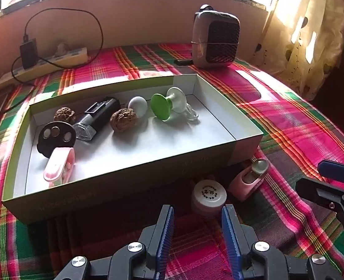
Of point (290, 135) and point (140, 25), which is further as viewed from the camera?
point (140, 25)

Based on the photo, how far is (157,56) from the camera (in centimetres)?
45.1

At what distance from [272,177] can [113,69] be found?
0.349 m

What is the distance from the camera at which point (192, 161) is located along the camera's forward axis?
0.513 ft

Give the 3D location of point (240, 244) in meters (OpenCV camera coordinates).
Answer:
(0.030, 0.047, 0.072)

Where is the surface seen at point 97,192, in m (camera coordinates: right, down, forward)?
(-0.057, 0.038, 0.132)

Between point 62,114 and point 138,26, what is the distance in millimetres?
443

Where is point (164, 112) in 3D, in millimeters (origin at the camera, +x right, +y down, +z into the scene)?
(-10, -33, 224)

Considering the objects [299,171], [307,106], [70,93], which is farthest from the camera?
[307,106]

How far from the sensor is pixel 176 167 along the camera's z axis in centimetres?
15.2

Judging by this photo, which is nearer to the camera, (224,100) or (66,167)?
(66,167)

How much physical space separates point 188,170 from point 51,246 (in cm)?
13.4

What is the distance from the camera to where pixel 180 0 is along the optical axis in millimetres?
483

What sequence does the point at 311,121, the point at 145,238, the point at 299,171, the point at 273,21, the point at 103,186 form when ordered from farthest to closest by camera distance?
the point at 273,21 → the point at 311,121 → the point at 299,171 → the point at 103,186 → the point at 145,238

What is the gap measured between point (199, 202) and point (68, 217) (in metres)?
0.111

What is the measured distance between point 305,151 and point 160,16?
0.540 m

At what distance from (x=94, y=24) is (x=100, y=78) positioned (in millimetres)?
262

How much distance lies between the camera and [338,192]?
0.095 metres

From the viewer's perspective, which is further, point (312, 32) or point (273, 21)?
point (273, 21)

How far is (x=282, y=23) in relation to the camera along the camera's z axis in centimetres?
57.8

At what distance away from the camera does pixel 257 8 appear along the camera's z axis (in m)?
0.575

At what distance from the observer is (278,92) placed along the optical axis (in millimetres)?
366

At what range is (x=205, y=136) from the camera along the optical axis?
0.717 feet
